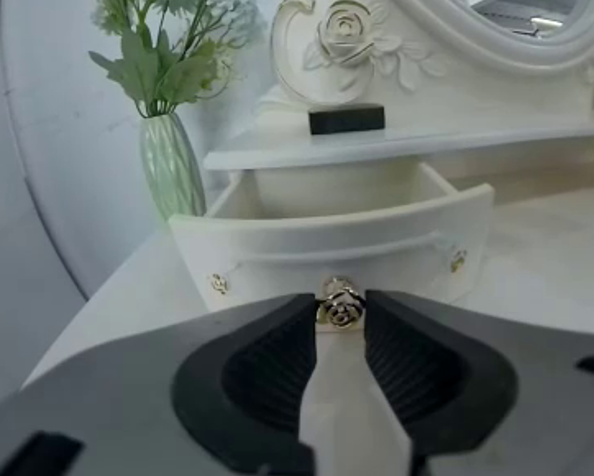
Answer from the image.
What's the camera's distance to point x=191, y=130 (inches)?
roughly 11.8 in
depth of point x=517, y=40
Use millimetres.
roughly 152 mm
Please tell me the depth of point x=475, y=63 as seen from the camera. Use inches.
roughly 7.3 in
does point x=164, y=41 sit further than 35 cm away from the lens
no
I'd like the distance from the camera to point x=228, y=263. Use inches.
roughly 5.1 in
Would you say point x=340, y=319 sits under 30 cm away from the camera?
yes
